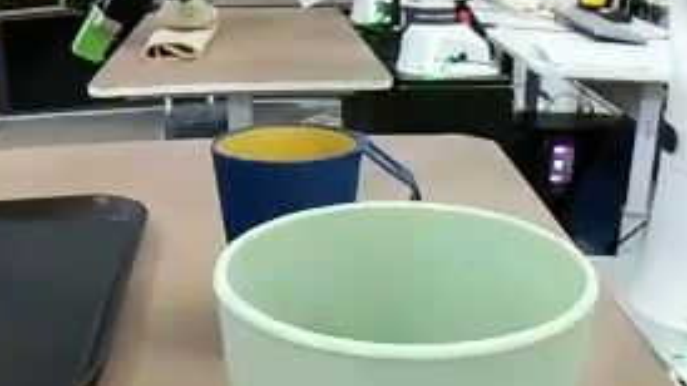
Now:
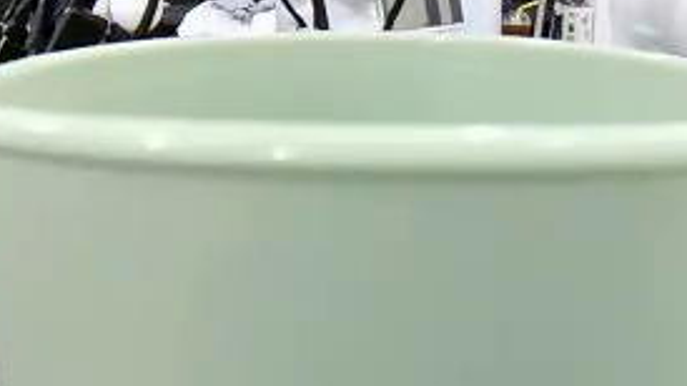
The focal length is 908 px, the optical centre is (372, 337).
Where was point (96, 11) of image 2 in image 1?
out of view
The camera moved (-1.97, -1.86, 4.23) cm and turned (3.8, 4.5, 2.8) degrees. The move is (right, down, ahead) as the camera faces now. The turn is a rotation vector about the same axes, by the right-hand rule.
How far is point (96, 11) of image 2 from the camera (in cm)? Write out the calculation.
Match in image 1: out of view, so can't triangulate
Estimated depth ≈ 55.2 cm
